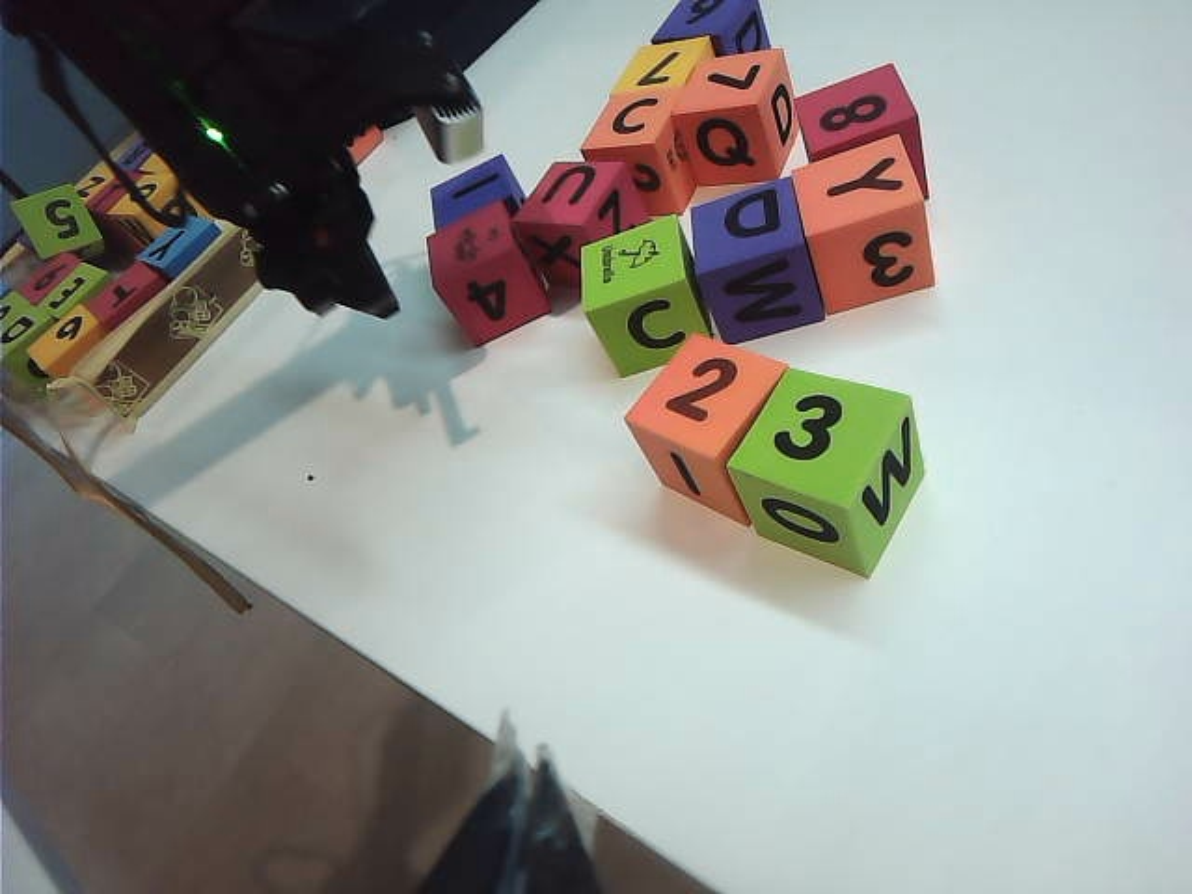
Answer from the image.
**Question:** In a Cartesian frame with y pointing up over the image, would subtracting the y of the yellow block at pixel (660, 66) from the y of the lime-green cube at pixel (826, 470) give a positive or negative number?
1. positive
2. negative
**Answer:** 2. negative

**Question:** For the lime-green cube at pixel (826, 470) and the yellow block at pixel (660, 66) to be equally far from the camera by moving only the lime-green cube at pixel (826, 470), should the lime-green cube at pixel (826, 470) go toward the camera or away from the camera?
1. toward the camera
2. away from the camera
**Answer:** 2. away from the camera

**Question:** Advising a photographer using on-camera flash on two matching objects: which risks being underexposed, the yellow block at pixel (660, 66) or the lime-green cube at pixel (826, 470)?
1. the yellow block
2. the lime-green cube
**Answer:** 1. the yellow block

